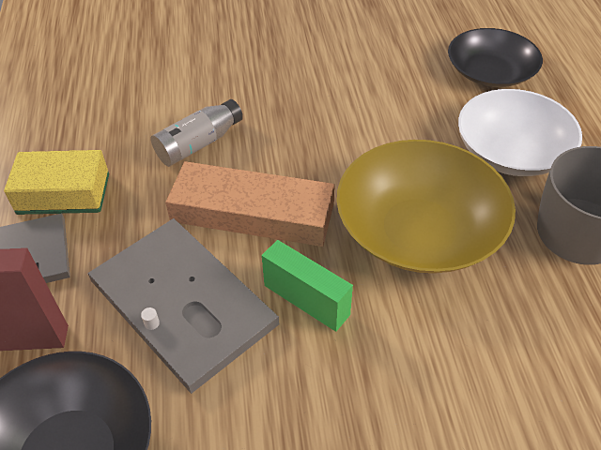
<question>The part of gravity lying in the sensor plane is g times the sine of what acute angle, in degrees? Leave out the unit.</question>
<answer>40</answer>
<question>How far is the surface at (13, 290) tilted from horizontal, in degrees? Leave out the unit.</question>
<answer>90</answer>
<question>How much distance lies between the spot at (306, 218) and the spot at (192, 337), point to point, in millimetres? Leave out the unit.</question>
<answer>172</answer>
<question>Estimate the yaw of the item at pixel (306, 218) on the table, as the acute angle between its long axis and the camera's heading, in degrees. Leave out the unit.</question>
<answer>77</answer>
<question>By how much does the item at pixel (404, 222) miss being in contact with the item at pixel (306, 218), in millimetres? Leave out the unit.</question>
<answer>12</answer>
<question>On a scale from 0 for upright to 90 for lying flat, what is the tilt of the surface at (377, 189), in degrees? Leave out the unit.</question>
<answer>52</answer>
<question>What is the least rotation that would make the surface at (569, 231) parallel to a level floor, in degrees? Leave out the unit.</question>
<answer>86</answer>
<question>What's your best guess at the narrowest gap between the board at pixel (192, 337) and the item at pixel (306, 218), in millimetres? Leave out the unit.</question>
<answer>5</answer>
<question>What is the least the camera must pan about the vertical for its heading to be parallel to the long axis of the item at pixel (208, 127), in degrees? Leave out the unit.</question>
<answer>50</answer>
